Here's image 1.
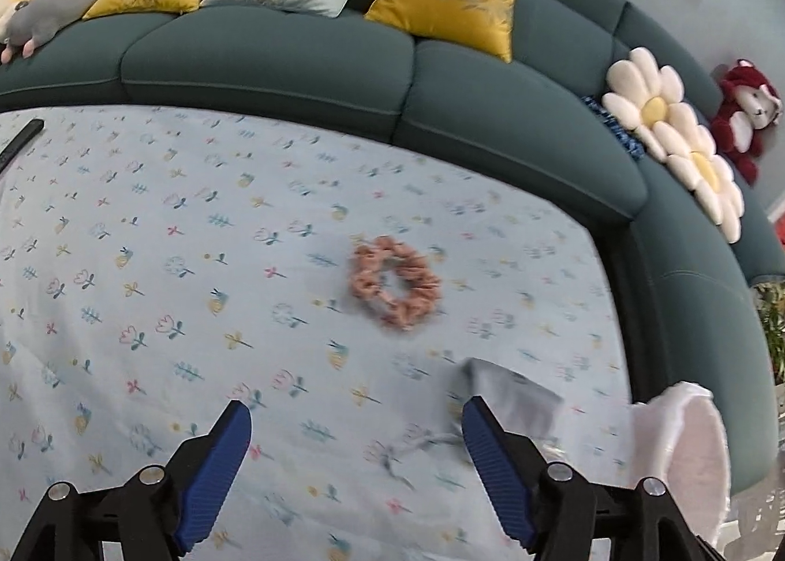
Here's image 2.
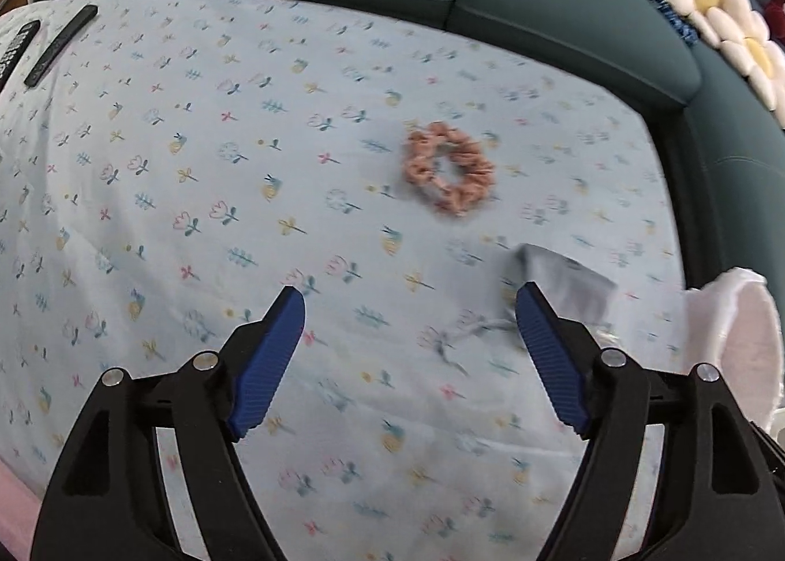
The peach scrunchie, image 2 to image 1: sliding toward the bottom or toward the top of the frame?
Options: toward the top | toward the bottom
toward the bottom

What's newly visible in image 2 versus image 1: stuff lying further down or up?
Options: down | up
down

